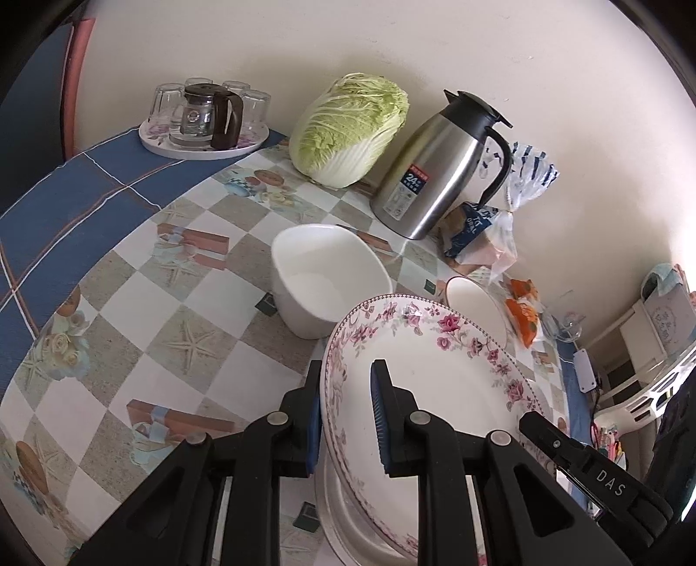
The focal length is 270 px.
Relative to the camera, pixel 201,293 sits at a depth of 24 centimeters.
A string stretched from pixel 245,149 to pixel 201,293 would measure 31 centimeters.
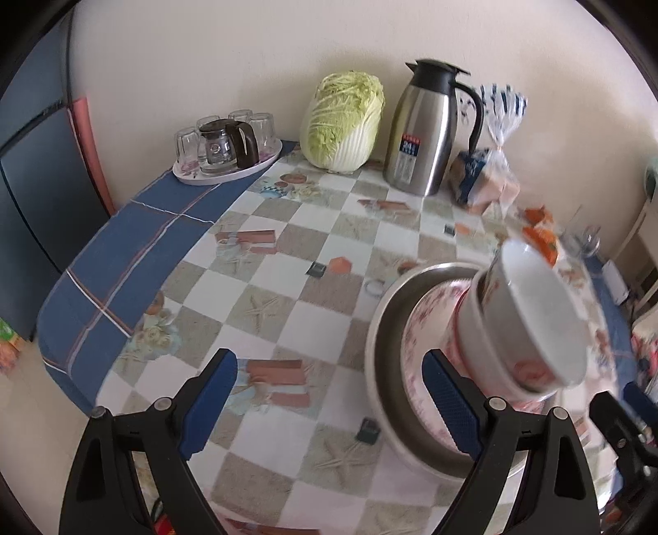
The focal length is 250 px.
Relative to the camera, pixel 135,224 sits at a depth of 38 centimeters.
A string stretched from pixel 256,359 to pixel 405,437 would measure 16 centimeters.
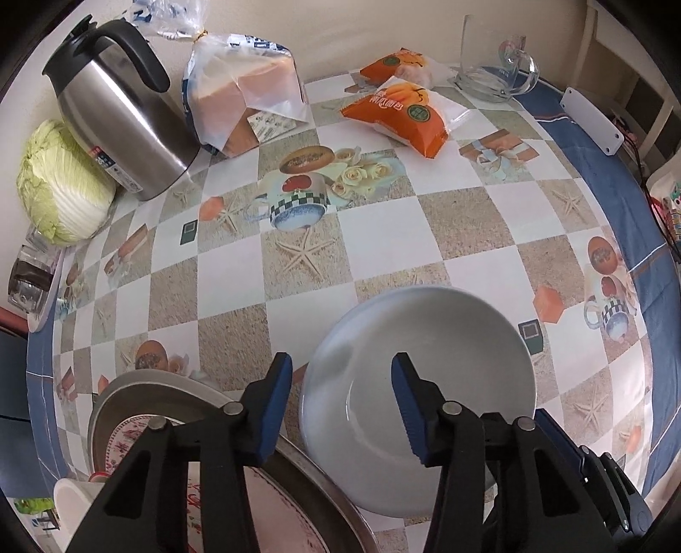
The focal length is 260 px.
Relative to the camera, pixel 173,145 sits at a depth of 24 centimeters.
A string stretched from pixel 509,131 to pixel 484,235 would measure 17 centimeters.
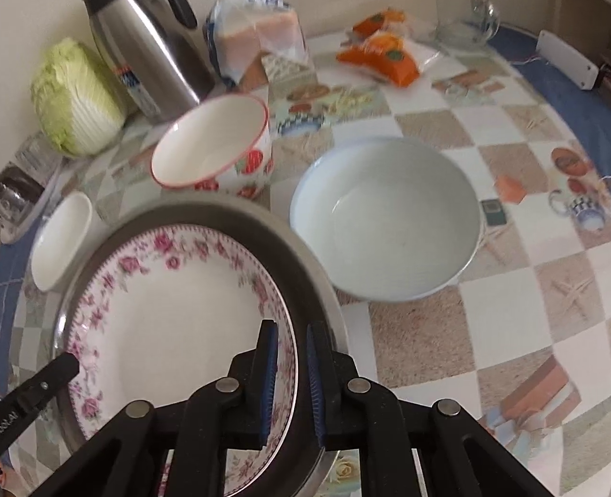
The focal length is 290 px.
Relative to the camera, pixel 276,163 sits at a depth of 28 centimeters.
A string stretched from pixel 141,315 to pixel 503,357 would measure 26 centimeters.
